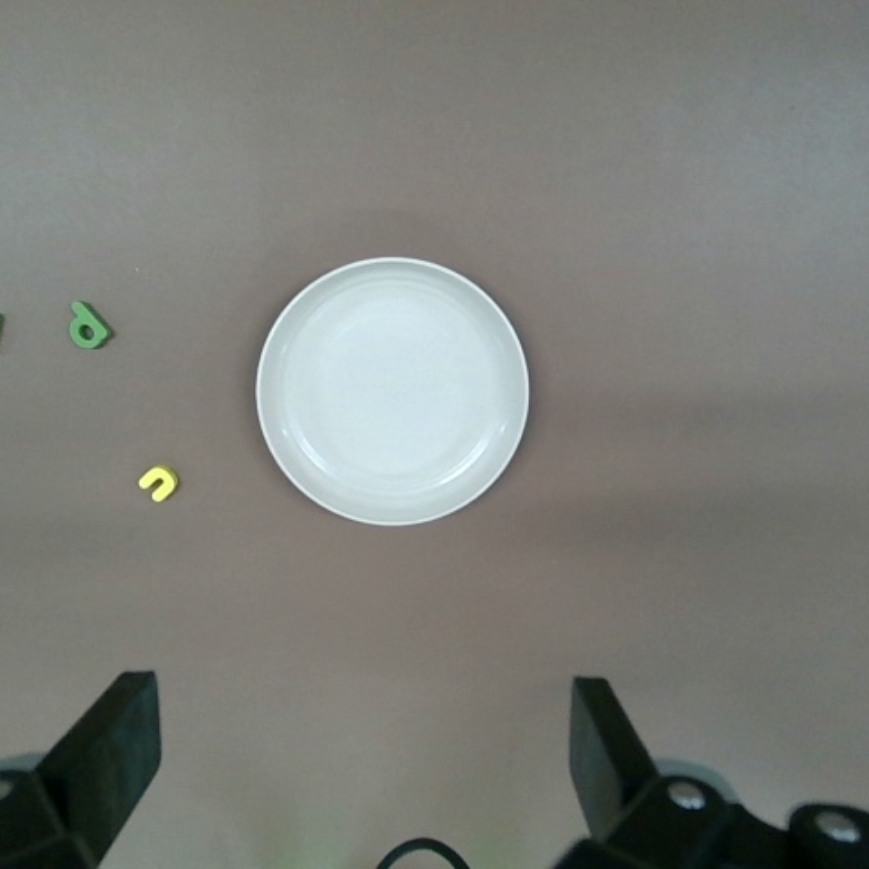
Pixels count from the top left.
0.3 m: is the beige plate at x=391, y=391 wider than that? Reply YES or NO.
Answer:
NO
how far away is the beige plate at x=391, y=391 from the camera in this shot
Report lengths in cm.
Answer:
approx. 53.0 cm
